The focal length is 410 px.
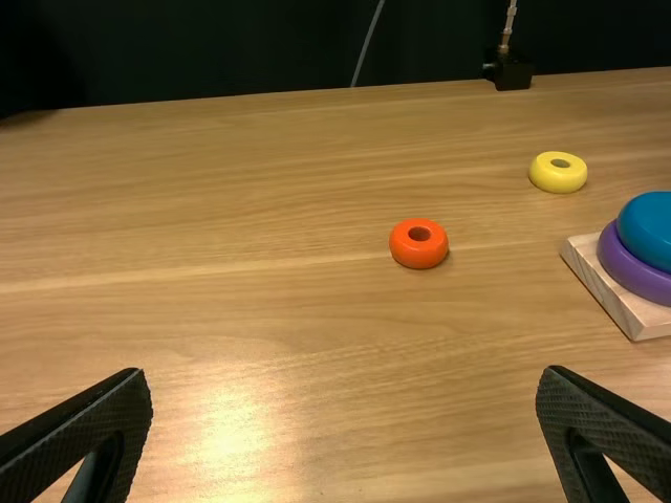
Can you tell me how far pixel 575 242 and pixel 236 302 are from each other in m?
0.243

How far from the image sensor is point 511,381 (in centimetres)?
23.1

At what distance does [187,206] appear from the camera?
374mm

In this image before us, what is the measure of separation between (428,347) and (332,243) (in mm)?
117

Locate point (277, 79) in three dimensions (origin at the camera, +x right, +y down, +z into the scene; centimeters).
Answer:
(-8.9, -24.6, 58.8)

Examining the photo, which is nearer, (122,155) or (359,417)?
(359,417)

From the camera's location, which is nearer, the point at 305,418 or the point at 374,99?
the point at 305,418

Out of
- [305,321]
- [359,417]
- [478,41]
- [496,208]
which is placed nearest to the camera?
[359,417]

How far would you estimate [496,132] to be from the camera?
461 mm

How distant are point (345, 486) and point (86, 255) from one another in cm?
27.1

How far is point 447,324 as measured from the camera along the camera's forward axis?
0.264m

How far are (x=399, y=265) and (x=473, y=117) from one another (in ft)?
0.909

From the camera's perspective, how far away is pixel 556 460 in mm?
74

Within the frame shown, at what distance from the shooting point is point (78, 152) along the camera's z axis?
1.524 feet

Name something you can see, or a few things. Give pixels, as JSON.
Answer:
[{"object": "purple ring", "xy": [632, 276]}]

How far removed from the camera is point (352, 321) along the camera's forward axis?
269 millimetres

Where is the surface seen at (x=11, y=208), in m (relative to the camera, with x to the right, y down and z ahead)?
(-0.311, -0.039, 0.385)

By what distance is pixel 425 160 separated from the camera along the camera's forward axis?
0.419 m
